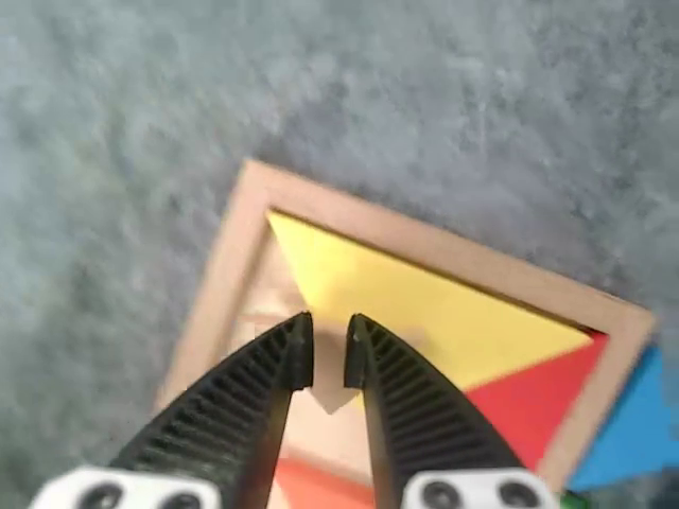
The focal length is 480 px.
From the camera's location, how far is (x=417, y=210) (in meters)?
0.136

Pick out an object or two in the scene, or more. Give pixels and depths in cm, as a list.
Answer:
- large yellow triangle (424, 302): 13.2 cm

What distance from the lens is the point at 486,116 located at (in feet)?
0.425

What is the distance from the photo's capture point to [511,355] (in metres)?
0.133

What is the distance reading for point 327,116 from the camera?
0.131 metres

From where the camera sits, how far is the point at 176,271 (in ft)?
0.468

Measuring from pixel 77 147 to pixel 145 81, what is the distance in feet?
0.090

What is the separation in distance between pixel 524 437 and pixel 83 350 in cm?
13.4

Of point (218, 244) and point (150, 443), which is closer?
point (150, 443)

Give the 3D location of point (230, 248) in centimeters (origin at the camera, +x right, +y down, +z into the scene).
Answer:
(-2.8, 0.0, 13.3)

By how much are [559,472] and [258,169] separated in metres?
0.121

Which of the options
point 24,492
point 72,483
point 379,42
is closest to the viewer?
point 72,483

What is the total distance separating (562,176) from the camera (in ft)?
0.433

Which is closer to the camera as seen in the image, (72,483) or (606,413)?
(72,483)

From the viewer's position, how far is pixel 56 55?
132 millimetres

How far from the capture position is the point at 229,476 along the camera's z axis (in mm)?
77

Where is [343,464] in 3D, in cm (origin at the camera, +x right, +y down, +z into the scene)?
(0.3, 6.7, 14.9)

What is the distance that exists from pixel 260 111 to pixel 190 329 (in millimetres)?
64
